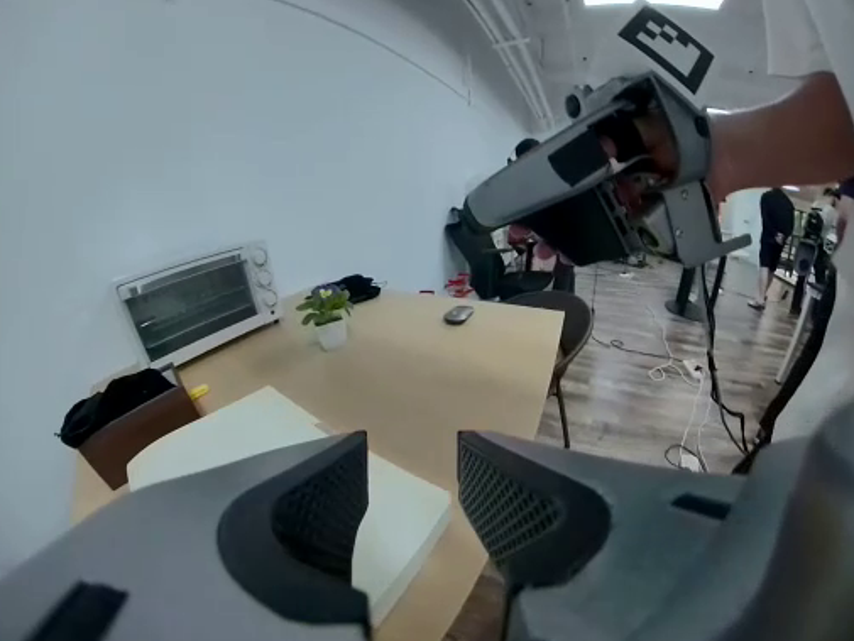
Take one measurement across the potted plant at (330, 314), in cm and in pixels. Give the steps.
Actual size ~ 11.7 cm
Endpoints: (313, 292), (345, 333)
Apparent size = sqrt((345 - 313)**2 + (333 - 292)**2) = 52 px
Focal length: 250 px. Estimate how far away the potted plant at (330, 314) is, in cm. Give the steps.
Depth = focal length * actual size / apparent size = 250 * 11.7 / 52 = 56.2 cm
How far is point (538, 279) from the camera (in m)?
1.86
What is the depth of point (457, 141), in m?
2.04
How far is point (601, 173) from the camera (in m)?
0.10
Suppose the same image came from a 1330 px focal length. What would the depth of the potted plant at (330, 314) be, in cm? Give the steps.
Depth = focal length * actual size / apparent size = 1330 * 11.7 / 52 = 299.2 cm
